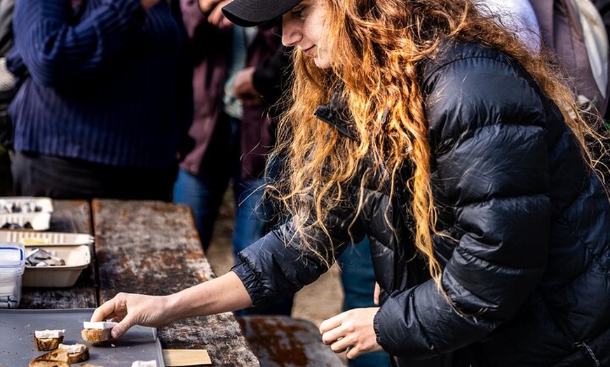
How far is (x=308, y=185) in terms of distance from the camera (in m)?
2.05

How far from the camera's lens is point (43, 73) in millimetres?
2895

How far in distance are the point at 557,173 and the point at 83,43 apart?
5.62 ft

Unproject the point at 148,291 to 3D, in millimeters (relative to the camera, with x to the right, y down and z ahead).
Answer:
(-405, 281, 2322)

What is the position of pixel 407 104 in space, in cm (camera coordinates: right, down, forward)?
(19, -15, 170)

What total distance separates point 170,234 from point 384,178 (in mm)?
1255

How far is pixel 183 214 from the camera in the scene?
3.15 m

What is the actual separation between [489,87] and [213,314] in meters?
0.88

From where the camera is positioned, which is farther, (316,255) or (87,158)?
(87,158)

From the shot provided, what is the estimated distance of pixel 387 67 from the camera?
68.3 inches

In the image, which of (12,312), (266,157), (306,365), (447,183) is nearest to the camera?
(447,183)

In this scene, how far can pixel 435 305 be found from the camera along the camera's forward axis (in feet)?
5.60

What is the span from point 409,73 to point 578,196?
419mm

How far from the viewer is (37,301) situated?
2188 mm

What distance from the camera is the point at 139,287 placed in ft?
7.72

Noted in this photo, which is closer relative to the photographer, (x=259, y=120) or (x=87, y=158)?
(x=87, y=158)

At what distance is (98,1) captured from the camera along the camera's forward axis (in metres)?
3.01

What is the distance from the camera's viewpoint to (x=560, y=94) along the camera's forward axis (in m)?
1.88

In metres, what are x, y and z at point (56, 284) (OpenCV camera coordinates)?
(-0.63, 0.26, 2.28)

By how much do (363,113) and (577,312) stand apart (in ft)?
1.88

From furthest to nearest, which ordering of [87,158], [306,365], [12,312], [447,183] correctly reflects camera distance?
[87,158] > [306,365] > [12,312] > [447,183]

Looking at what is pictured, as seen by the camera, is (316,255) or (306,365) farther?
(306,365)

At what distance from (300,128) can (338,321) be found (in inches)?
19.6
